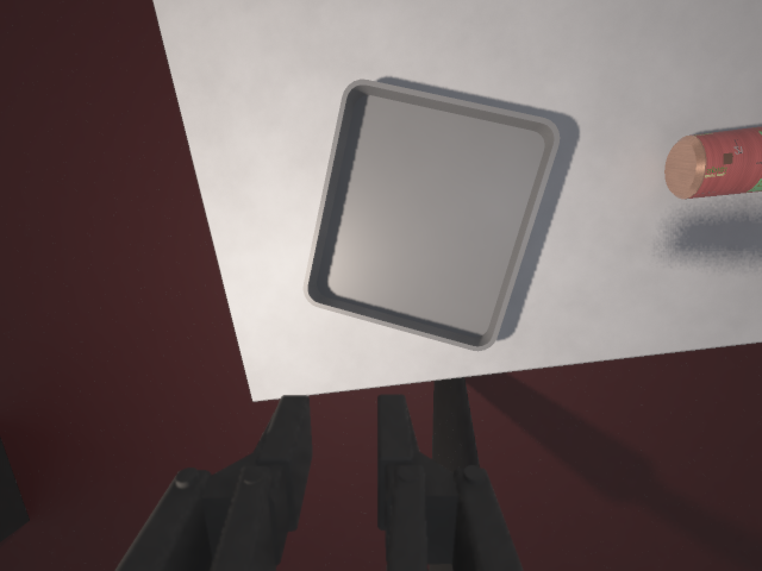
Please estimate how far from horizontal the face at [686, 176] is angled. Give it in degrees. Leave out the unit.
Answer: 90
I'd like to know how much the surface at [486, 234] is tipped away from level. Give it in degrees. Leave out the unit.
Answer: 0
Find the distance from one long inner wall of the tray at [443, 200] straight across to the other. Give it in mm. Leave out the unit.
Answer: 190
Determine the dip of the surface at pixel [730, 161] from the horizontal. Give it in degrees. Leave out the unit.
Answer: 0
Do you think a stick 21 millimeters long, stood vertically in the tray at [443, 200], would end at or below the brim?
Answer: Yes.
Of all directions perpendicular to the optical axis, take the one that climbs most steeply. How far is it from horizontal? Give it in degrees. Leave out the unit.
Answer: 13
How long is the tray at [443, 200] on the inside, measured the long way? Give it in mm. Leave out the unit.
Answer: 211
